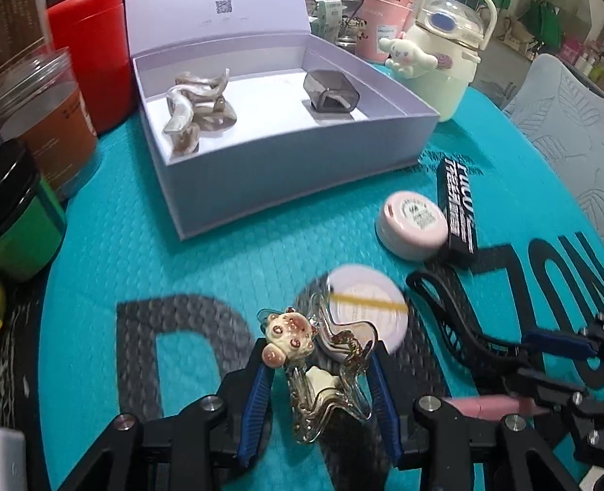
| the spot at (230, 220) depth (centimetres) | 19 |
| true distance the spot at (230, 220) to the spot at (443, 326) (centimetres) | 15 |
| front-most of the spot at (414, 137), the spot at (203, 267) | spot at (203, 267) |
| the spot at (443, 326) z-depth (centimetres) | 16 |
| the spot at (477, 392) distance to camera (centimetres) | 14 |
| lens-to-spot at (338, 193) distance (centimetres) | 22 |
